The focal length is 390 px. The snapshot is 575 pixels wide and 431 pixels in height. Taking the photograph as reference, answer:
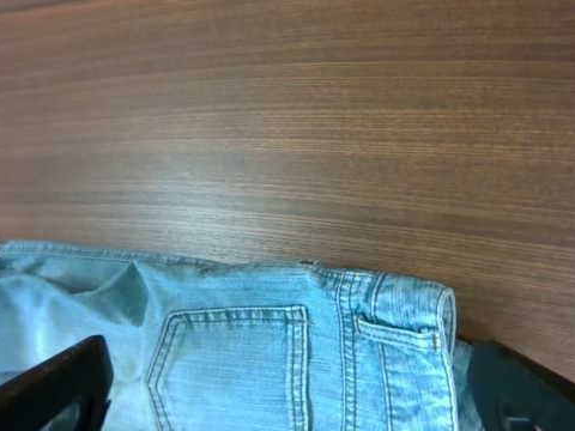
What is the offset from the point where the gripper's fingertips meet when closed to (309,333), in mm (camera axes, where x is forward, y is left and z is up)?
(180, -13, -49)

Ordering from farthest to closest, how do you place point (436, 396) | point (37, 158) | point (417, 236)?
point (37, 158), point (417, 236), point (436, 396)

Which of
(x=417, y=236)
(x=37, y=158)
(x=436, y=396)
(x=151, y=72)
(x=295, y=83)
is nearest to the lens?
(x=436, y=396)

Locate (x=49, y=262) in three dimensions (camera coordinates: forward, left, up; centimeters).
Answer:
(37.7, 22.8, -4.5)

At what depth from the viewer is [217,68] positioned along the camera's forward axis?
1.215 ft

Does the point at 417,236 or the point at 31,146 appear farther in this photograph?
the point at 31,146

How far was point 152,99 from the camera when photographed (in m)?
0.393

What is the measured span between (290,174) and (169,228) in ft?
0.408

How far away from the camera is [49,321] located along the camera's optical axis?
13.20 inches

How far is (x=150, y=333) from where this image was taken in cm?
30.4

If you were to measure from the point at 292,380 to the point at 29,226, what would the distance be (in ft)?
1.100

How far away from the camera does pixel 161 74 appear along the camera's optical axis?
0.394 metres

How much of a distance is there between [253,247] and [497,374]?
255 mm

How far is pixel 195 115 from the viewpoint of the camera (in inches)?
14.57

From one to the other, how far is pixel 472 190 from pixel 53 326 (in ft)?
1.162

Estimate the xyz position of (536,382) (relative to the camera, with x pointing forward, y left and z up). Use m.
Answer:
(0.070, -0.046, -0.031)

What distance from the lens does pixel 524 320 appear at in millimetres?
249

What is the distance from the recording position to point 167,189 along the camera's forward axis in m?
0.367

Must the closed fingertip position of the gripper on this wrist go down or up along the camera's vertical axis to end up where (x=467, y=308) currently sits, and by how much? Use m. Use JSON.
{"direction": "down", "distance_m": 0.029}

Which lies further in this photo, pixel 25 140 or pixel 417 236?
pixel 25 140

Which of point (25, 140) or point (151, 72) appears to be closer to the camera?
point (151, 72)

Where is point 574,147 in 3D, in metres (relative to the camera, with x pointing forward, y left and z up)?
(0.255, -0.194, 0.046)

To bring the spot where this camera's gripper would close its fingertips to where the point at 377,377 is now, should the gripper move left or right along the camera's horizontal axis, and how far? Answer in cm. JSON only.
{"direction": "right", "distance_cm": 5.7}

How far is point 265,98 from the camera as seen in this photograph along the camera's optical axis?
0.346 m

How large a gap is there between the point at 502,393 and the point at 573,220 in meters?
0.223

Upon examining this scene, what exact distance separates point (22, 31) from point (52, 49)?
0.220 feet

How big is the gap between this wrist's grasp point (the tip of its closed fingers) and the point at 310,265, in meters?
0.198
